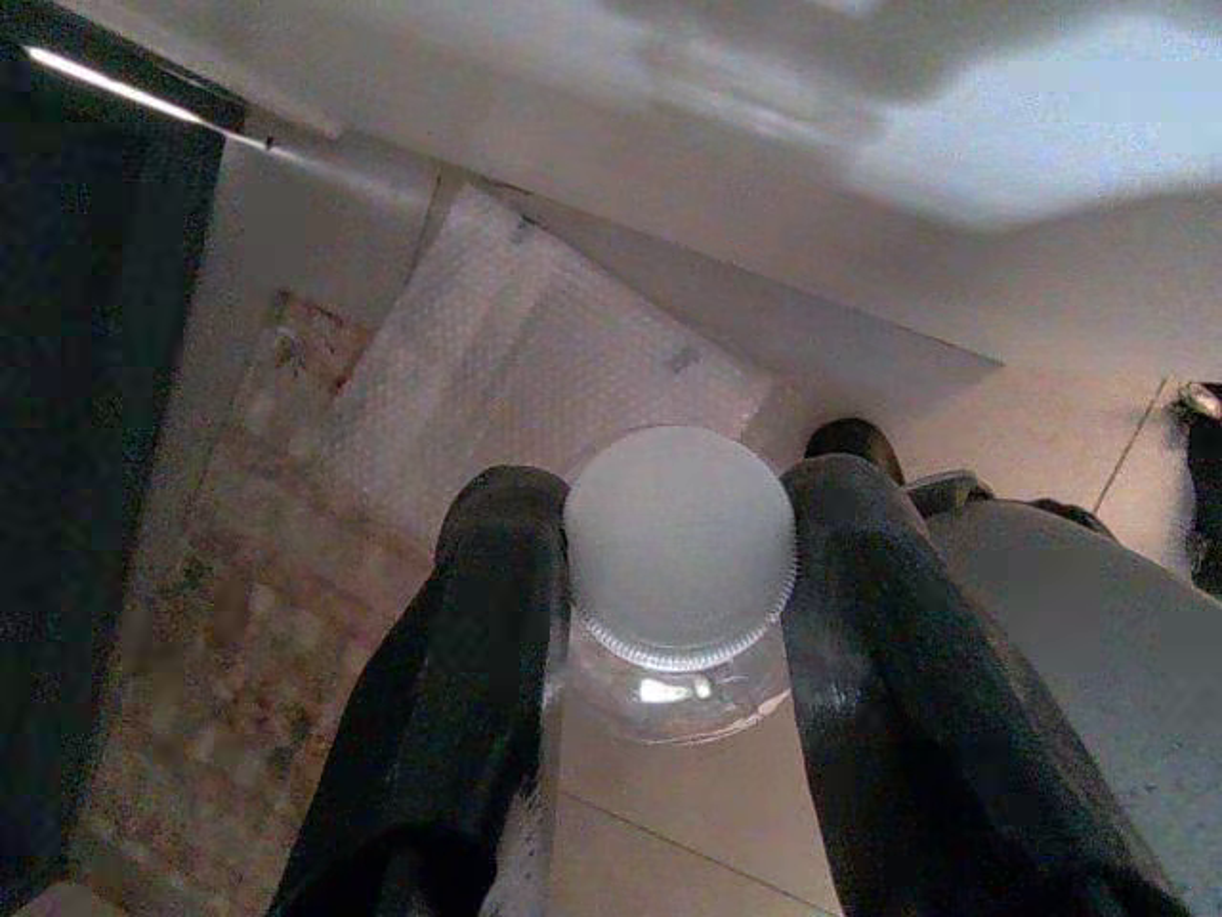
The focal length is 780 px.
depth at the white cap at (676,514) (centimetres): 9
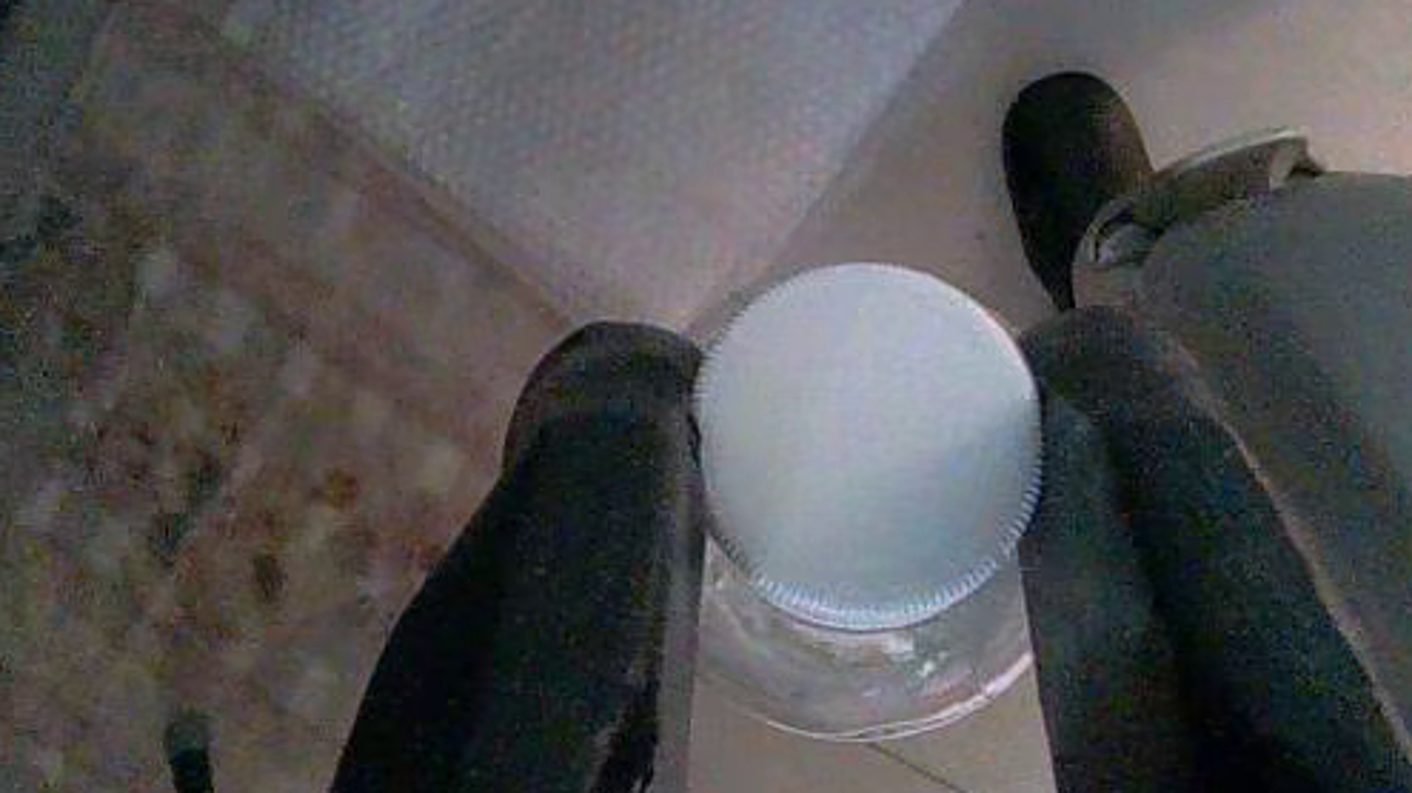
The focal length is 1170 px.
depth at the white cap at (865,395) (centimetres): 9
